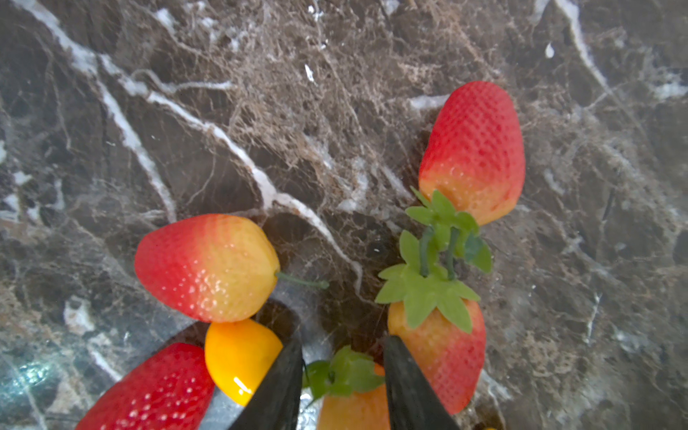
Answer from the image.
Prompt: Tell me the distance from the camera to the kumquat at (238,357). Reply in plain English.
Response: The kumquat at (238,357) has a depth from the camera of 0.097 m.

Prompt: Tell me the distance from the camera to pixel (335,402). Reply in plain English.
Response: Pixel (335,402) has a depth from the camera of 0.095 m.

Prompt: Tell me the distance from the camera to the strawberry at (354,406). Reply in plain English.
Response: The strawberry at (354,406) has a depth from the camera of 0.092 m.

